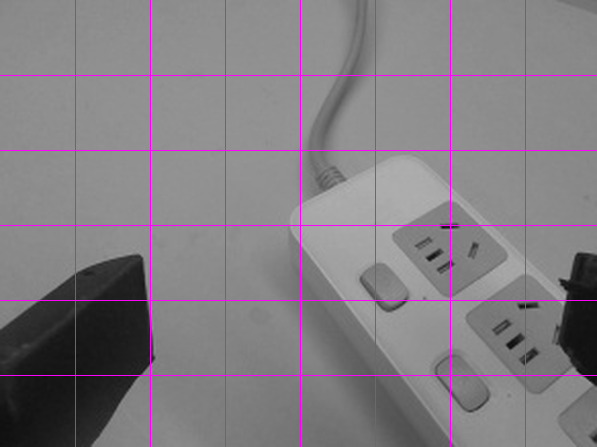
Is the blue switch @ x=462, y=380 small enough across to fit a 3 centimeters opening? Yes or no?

yes

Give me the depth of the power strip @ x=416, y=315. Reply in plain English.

Roughly 15.9 centimeters.

